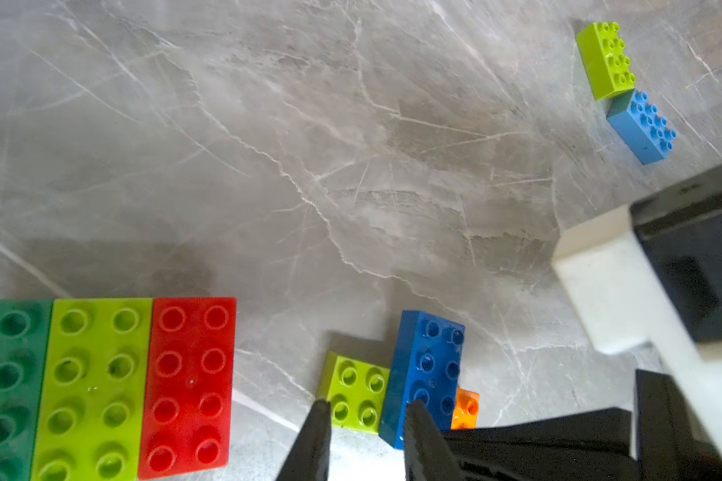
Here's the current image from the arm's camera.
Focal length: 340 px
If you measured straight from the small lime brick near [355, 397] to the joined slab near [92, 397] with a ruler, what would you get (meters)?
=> ~0.113 meters
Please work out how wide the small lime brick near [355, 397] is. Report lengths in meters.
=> I'd put it at 0.036 meters.
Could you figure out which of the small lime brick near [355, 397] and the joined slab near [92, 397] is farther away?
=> Farther: the small lime brick
